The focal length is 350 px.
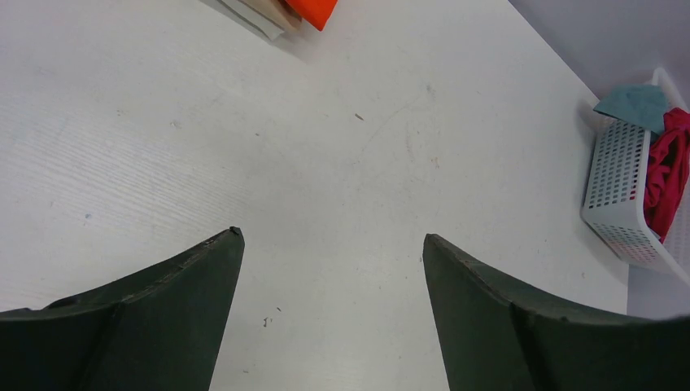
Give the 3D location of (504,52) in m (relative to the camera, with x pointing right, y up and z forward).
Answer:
(0.267, 0.244, 0.578)

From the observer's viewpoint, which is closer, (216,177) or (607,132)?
(216,177)

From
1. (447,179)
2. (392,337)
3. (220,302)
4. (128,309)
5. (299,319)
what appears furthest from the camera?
(447,179)

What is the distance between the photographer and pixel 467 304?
97 mm

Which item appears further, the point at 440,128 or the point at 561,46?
the point at 561,46

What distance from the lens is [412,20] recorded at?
473 mm

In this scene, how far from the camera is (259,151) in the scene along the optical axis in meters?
0.340

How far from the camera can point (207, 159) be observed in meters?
0.314

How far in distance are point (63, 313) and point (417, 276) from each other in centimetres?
39.8

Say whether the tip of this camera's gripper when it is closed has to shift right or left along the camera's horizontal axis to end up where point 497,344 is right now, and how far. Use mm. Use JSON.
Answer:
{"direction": "right", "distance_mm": 39}

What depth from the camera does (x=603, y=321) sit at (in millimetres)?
60

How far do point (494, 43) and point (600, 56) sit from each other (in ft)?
0.899

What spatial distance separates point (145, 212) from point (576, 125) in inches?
29.62

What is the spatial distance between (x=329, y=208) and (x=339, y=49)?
0.185 m

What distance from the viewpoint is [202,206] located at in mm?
307

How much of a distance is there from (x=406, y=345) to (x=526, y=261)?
265 mm

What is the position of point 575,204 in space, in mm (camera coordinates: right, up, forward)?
(432, -9, 648)

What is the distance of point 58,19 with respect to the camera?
267mm

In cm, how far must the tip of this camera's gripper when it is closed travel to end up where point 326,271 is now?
22.3

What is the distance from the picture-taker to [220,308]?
5.02 inches

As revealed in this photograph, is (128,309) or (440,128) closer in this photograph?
(128,309)

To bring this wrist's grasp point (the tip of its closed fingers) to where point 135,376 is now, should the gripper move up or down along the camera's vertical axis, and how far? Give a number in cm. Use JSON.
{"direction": "down", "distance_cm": 2.2}

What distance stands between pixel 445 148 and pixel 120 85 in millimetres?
376

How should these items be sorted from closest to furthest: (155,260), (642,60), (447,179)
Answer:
(155,260) < (447,179) < (642,60)

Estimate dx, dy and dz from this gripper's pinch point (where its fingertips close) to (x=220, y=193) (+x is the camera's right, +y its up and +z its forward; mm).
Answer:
(-105, 23, 167)

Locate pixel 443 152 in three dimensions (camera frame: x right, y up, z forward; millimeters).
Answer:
(136, 64, 476)

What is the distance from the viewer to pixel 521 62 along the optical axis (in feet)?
1.982
